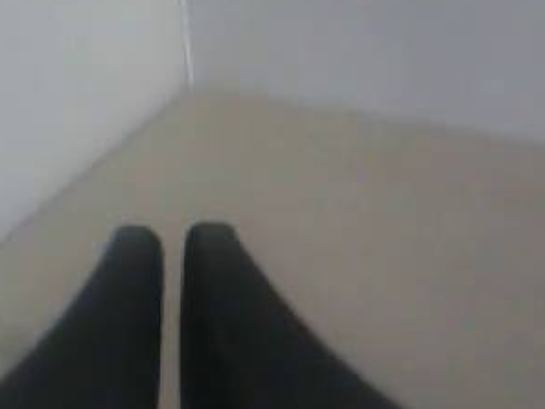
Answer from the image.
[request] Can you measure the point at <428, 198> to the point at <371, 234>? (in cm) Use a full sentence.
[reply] The distance of the point at <428, 198> from the point at <371, 234> is about 6.5 centimeters.
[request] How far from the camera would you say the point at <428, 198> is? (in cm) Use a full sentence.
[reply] The camera is separated from the point at <428, 198> by 69.0 centimeters.
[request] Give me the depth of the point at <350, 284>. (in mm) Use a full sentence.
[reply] In this image, the depth of the point at <350, 284> is roughly 604 millimeters.
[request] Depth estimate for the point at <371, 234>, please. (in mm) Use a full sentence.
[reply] Measured from the camera, the point at <371, 234> is 652 millimeters away.
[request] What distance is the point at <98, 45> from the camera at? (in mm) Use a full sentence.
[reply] The distance from the camera to the point at <98, 45> is 708 millimeters.
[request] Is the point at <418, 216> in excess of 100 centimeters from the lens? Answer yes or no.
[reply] no
